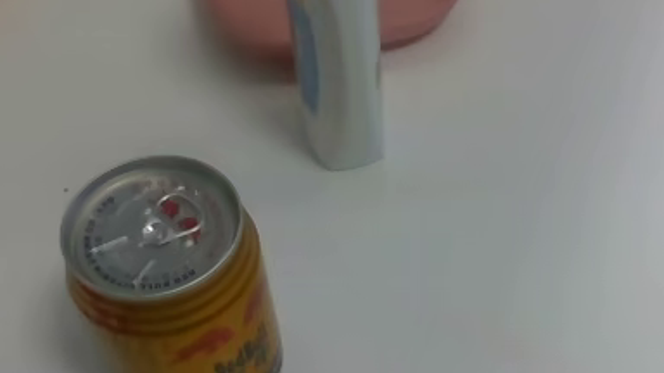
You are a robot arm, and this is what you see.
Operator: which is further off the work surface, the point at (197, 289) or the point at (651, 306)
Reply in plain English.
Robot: The point at (197, 289) is higher.
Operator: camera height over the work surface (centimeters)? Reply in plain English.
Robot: It's 35.2 centimeters up.
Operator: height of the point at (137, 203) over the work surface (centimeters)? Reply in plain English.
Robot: It's 8.5 centimeters up.
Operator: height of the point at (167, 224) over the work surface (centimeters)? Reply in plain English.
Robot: Its height is 8.4 centimeters.
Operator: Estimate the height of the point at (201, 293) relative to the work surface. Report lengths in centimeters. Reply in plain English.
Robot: It's 8.1 centimeters up.
